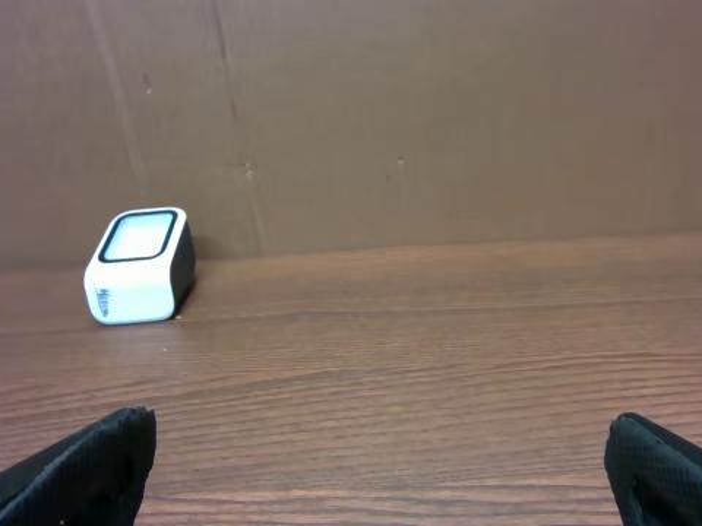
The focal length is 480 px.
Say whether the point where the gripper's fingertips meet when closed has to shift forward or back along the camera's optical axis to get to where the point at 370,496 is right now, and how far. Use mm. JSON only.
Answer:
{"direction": "forward", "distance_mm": 197}

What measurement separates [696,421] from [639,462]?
1.015ft

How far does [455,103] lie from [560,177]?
167 mm

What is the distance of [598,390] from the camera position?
35.1cm

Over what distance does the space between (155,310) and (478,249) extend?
0.389 m

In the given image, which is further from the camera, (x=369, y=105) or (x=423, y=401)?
(x=369, y=105)

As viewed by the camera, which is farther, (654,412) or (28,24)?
(28,24)

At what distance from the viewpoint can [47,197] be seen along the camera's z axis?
647 mm

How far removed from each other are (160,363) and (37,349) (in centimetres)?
14.5

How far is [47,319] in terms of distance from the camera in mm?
548

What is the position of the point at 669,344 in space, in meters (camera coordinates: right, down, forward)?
(0.275, 0.070, 0.391)

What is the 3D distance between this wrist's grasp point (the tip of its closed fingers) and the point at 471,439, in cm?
25.6

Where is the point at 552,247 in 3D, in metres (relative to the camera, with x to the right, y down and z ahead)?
(0.257, -0.020, 0.588)

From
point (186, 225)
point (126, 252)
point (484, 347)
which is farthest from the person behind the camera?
point (186, 225)

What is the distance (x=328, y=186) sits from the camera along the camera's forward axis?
2.002 ft

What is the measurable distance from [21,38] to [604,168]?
707 mm

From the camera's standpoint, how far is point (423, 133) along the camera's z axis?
0.573 meters

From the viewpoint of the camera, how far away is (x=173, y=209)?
569 mm

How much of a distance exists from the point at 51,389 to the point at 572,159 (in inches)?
23.87

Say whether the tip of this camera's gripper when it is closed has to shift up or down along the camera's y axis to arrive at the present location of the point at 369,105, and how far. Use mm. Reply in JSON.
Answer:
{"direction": "up", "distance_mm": 221}

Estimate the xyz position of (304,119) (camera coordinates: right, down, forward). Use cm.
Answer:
(-5.4, -17.4, 57.6)

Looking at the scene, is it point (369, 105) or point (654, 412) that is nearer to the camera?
point (654, 412)

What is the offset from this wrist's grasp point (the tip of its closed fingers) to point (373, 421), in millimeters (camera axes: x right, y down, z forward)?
(11, 82, 255)

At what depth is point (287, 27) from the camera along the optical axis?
0.532 meters

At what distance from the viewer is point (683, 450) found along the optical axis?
0.071 meters

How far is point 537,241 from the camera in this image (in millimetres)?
611

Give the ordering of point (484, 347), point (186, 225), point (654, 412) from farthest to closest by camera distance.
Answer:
1. point (186, 225)
2. point (484, 347)
3. point (654, 412)
